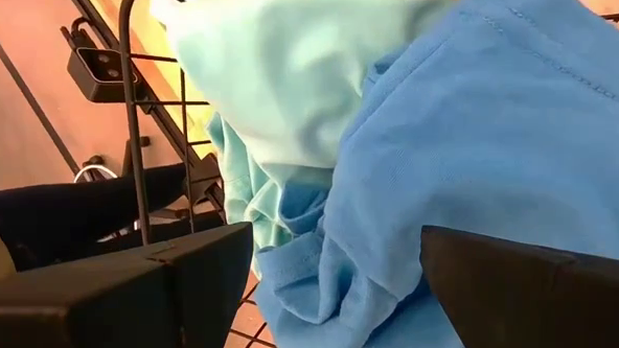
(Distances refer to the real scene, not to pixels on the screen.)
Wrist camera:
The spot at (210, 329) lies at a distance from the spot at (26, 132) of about 271.4 centimeters.
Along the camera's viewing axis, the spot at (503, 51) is 10.8 centimeters out.
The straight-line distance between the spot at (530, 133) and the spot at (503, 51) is 2.7 centimeters.
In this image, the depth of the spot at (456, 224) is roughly 11.4 centimeters.
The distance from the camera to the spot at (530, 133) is 10.9 centimeters.
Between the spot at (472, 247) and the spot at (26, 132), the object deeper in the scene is the spot at (26, 132).
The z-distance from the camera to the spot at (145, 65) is 34.3 centimeters.
